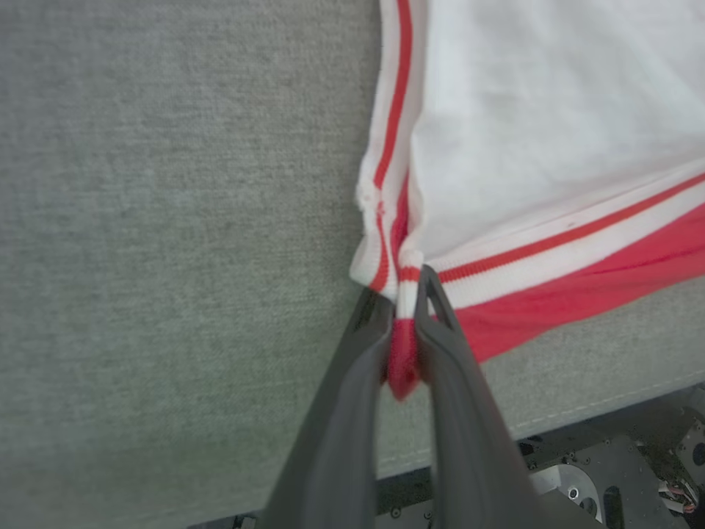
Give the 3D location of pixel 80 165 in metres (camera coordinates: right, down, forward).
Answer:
(-0.062, -0.023, 0.086)

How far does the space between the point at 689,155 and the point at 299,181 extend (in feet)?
0.413

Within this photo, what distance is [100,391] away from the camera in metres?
0.094

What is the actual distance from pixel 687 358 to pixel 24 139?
0.226 meters

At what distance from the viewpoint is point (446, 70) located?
3.61 inches

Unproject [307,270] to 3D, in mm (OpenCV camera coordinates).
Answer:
(-12, 1, 97)

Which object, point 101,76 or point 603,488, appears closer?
point 101,76

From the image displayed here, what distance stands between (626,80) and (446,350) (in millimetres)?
97

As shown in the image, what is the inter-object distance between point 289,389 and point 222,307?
0.096ft

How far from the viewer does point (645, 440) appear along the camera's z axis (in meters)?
0.355

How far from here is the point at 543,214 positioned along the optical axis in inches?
4.15

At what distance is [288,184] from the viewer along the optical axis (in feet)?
0.306

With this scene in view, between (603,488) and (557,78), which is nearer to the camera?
(557,78)

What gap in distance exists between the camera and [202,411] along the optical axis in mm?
100

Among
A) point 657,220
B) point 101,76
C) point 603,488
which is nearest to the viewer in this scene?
point 101,76

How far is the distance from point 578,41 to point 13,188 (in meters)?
0.148

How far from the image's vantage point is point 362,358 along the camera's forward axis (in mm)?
73

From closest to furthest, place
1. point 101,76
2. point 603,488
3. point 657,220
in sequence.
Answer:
point 101,76 < point 657,220 < point 603,488

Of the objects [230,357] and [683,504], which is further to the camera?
[683,504]

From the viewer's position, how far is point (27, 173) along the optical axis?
8.4 centimetres

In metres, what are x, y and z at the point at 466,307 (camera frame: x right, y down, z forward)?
(0.035, 0.013, 0.106)

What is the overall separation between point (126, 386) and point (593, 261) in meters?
0.140

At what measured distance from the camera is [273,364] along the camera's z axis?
0.100 meters
